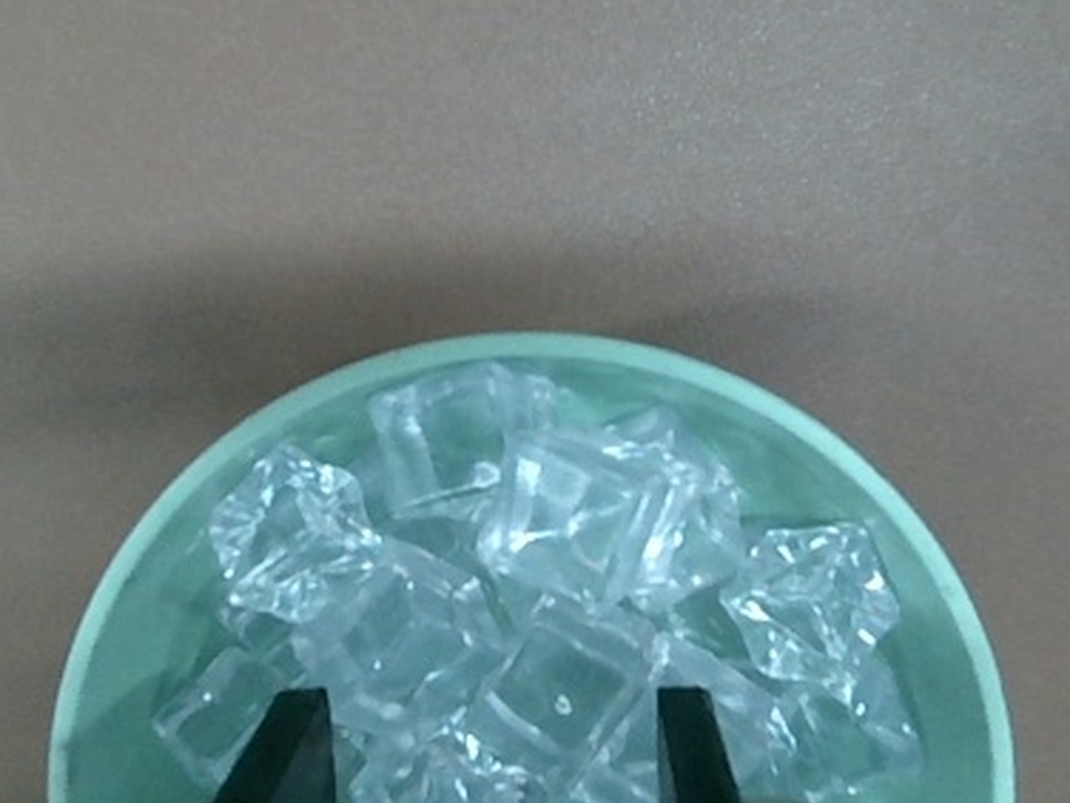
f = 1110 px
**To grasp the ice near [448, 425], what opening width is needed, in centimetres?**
2.5 centimetres

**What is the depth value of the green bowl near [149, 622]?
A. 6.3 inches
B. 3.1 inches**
A

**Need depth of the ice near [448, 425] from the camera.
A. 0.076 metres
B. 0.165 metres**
B

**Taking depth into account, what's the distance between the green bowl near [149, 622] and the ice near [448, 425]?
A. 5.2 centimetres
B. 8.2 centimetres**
A

